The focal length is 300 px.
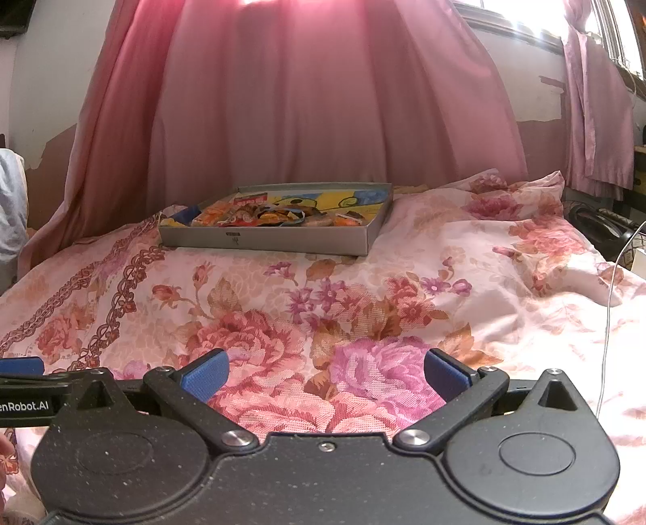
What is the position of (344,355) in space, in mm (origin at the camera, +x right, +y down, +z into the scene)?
(17, 77, 288)

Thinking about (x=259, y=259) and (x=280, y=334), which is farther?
(x=259, y=259)

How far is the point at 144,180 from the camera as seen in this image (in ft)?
2.141

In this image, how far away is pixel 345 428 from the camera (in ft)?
0.702

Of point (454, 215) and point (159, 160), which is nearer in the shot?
point (454, 215)

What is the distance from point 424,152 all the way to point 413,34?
28.6 centimetres

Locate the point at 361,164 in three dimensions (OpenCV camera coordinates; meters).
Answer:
(0.078, -0.261, 0.658)

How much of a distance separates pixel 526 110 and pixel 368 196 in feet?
1.706

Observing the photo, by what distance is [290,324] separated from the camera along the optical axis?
0.322m

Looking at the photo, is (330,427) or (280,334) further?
(280,334)

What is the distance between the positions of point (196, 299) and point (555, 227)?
554 mm

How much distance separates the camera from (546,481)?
0.034m

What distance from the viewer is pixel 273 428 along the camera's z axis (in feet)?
0.704

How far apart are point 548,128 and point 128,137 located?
106.4cm

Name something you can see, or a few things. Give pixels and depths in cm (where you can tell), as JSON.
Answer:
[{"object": "shallow grey box", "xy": [267, 238], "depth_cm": 38.0}, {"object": "thin white cable", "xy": [608, 323]}, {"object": "pink curtain", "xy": [323, 101], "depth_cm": 58.4}, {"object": "floral sheet", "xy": [404, 291], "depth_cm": 32.1}]

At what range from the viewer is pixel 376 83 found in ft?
1.817

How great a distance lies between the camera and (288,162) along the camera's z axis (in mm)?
676

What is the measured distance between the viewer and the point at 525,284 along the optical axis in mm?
317
